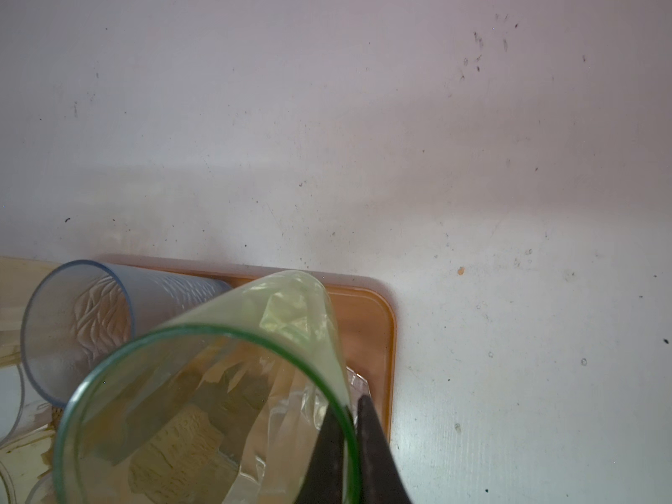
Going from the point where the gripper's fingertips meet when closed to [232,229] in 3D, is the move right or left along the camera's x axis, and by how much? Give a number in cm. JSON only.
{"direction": "left", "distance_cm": 11.8}

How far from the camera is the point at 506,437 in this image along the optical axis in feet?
0.819

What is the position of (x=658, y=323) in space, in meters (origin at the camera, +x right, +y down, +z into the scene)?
(0.278, 0.058, 0.233)

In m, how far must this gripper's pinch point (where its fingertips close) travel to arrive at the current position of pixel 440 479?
0.239

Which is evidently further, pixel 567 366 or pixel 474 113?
pixel 474 113

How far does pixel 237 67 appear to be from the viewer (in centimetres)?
33.8

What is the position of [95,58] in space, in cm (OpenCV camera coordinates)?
(-31.5, -23.9, 38.2)

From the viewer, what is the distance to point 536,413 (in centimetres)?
24.6

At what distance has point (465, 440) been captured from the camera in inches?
10.08

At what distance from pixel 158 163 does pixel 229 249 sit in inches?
5.50

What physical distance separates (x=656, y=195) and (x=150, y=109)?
541mm

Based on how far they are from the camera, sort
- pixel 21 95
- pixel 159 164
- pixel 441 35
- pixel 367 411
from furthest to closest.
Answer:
pixel 21 95 > pixel 159 164 > pixel 441 35 > pixel 367 411

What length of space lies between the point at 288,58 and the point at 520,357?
379 millimetres

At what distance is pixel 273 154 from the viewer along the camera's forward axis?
1.044 feet

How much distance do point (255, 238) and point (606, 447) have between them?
37.2 centimetres

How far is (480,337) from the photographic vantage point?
0.854 feet

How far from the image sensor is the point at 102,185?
361mm

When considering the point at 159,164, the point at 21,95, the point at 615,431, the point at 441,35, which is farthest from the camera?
the point at 21,95

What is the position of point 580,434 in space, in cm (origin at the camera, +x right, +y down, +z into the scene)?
(21.4, 14.9, 23.8)

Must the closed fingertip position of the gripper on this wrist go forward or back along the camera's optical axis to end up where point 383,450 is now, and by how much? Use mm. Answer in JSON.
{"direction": "back", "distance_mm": 25}

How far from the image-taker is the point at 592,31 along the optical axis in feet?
0.863

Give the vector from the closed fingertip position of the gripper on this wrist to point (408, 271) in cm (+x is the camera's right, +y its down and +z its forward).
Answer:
(6.9, -3.2, 18.4)

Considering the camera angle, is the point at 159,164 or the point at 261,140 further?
the point at 159,164

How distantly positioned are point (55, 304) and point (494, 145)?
37.4cm

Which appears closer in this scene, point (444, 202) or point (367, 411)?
point (367, 411)

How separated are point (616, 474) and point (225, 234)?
16.55 inches

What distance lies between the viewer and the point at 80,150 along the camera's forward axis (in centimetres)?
37.3
